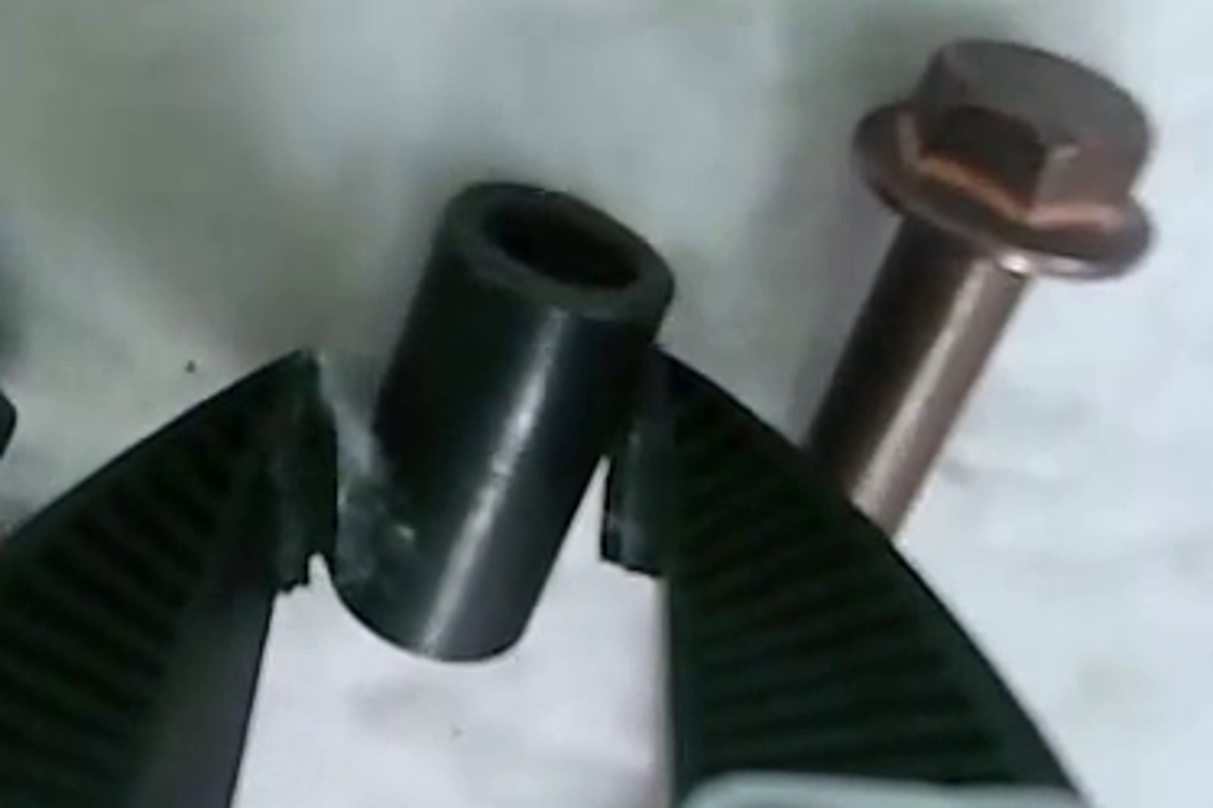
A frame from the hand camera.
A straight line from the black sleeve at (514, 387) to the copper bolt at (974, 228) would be thirty-seven millimetres long.
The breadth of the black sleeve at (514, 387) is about nineteen millimetres.
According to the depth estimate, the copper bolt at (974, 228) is one hundred eleven millimetres from the camera.
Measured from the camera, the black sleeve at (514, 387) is one hundred sixteen millimetres away.
